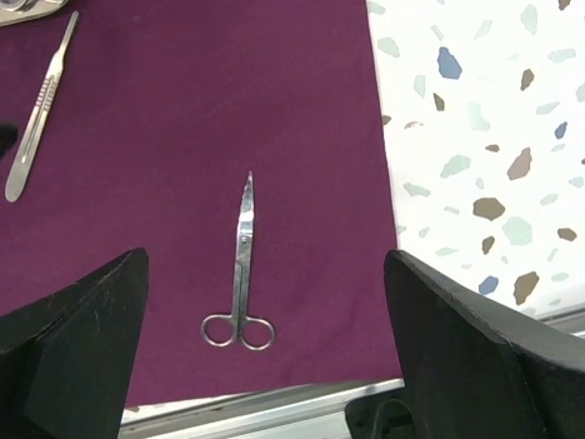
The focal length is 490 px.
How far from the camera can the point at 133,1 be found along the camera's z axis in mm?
288

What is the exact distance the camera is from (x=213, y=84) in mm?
305

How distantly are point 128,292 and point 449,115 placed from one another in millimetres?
249

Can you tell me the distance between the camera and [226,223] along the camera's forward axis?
1.102 feet

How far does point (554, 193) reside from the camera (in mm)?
331

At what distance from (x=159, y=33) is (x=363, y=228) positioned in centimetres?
18.2

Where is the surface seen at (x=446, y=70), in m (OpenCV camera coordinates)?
(0.095, -0.092, 0.304)

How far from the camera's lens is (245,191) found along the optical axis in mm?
328

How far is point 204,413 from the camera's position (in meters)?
0.394

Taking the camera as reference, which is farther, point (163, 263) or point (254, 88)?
point (163, 263)

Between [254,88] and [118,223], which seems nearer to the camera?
[254,88]

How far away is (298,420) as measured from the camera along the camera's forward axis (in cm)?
39.5

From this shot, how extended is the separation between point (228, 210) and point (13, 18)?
0.180m

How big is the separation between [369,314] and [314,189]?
0.102 m

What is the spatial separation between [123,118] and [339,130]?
14.0 centimetres

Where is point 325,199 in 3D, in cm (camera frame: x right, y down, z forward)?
(2.2, -1.4, 33.0)

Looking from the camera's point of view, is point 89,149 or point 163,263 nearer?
point 89,149

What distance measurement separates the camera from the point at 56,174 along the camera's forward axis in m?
0.324

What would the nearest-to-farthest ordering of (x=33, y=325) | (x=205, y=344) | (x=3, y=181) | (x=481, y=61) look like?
1. (x=33, y=325)
2. (x=481, y=61)
3. (x=3, y=181)
4. (x=205, y=344)

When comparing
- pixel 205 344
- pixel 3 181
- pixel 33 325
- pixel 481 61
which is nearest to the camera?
pixel 33 325

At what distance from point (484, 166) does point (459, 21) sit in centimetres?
9.3

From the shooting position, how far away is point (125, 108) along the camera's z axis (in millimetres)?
309

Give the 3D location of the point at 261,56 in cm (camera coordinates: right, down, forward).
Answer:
(-1.9, -10.0, 29.9)
